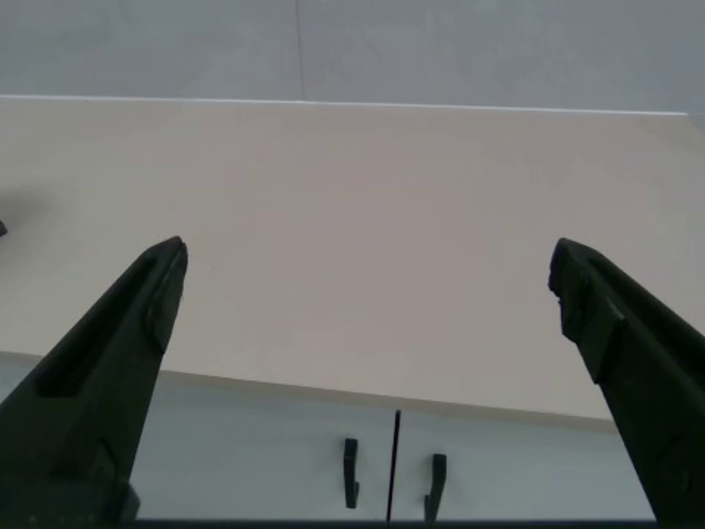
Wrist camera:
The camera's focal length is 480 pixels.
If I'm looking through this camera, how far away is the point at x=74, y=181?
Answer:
I'd estimate 22.6 inches.
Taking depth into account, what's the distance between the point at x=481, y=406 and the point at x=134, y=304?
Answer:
It comes to 11.8 inches.
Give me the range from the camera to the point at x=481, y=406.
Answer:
13.5 inches, roughly.
